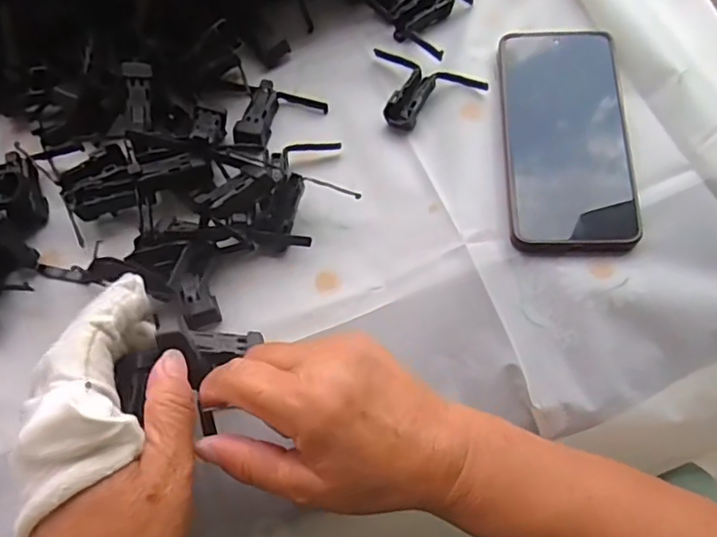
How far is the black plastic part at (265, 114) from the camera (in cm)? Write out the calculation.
Opposite edges: (255, 87), (326, 114)
Physical size across the view: about 5.1 cm
Size in pixels = sqrt((326 - 255)^2 + (114 - 87)^2) = 76 px
Focal length: about 570 px
Depth = focal length * physical size / size in pixels = 570 * 5.1 / 76 = 38.2 cm
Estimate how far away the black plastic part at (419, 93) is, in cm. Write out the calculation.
Opposite edges: (373, 52), (488, 88)
Physical size across the view: about 8.2 cm
Size in pixels = sqrt((488 - 373)^2 + (88 - 52)^2) = 121 px
Depth = focal length * physical size / size in pixels = 570 * 8.2 / 121 = 38.6 cm
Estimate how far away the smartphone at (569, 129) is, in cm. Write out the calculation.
Opposite edges: (563, 31), (580, 252)
Physical size across the view: about 14.3 cm
Size in pixels = sqrt((580 - 563)^2 + (252 - 31)^2) = 222 px
Depth = focal length * physical size / size in pixels = 570 * 14.3 / 222 = 36.7 cm
